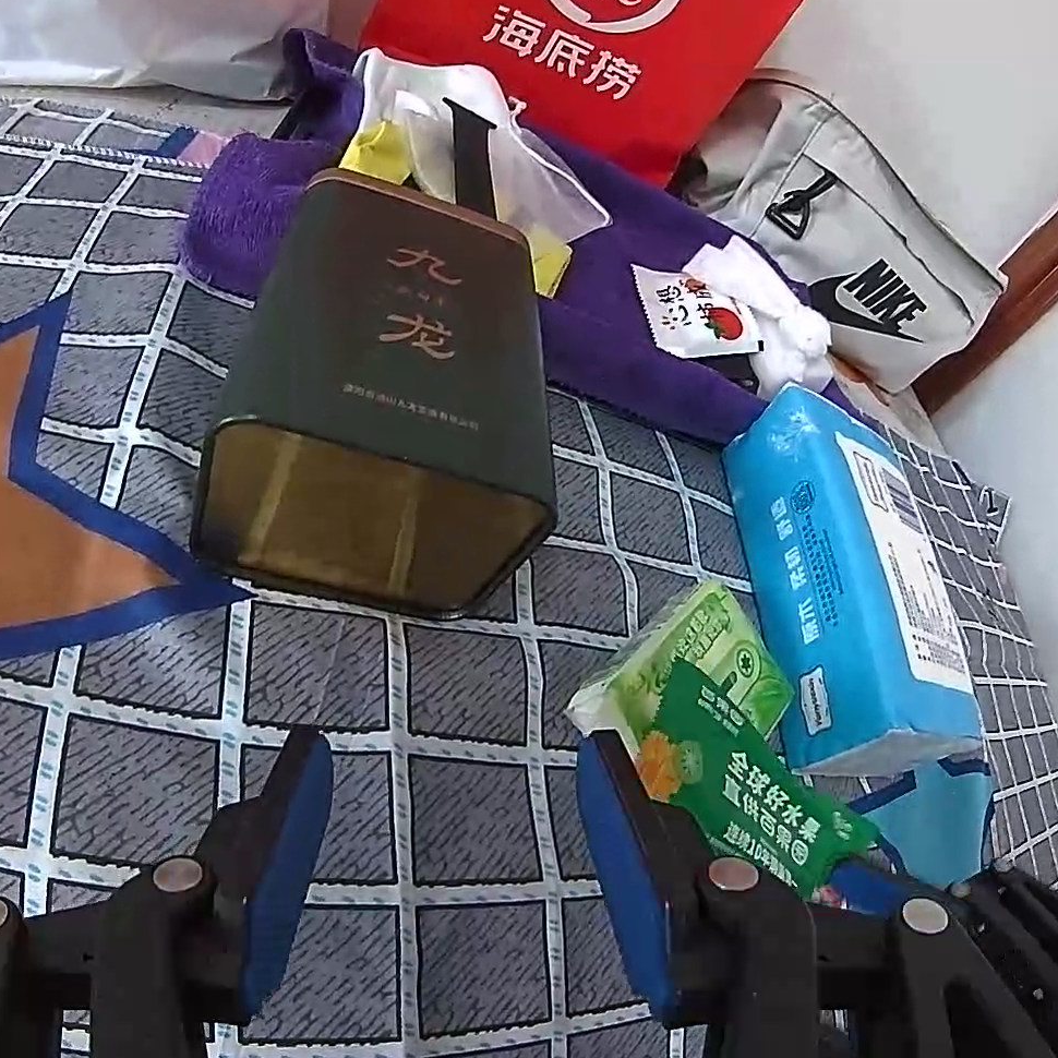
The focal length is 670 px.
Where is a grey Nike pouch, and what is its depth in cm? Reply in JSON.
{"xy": [848, 278], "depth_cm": 41.2}
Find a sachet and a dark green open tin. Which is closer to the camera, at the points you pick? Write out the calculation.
Sachet: pixel (749, 780), depth ≈ 18.6 cm
Dark green open tin: pixel (389, 398), depth ≈ 14.1 cm
Comparison: 14.1 < 18.6
Answer: dark green open tin
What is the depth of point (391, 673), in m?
0.178
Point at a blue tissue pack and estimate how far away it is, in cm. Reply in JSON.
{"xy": [848, 573], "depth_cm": 21.5}
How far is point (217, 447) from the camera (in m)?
0.133
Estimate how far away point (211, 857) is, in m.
0.079
